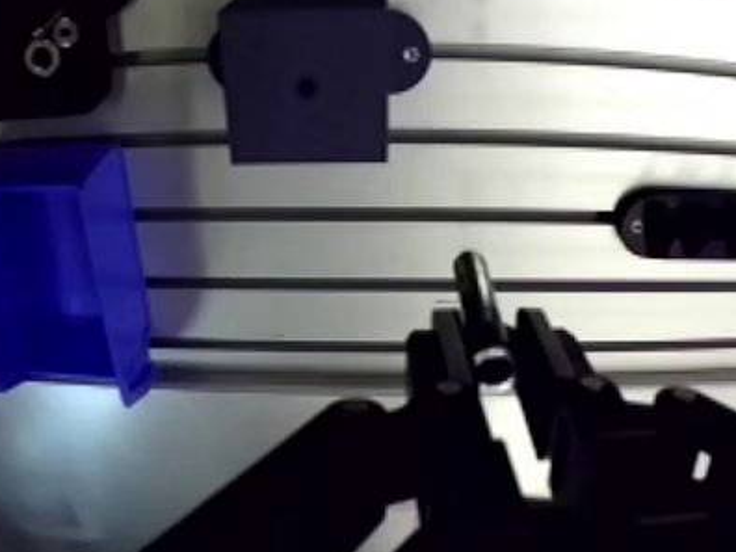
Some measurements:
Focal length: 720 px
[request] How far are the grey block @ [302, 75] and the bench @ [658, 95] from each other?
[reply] 20.8 centimetres.
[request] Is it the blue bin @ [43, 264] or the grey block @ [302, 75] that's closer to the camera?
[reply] The grey block.
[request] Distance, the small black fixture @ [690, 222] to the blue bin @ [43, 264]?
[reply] 41.6 centimetres.
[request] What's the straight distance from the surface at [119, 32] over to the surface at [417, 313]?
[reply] 25.3 centimetres.
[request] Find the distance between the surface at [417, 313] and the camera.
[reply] 46.3 centimetres.
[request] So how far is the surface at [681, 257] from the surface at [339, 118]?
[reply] 21.9 centimetres.
